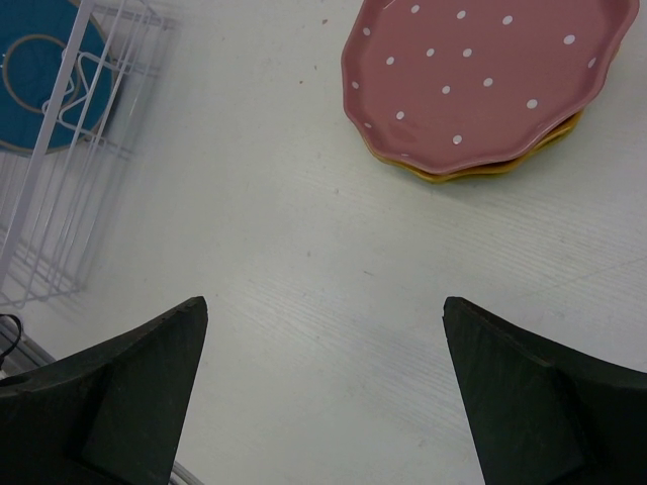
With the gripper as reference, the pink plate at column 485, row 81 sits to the right.
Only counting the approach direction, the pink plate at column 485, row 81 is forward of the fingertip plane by eighteen centimetres.
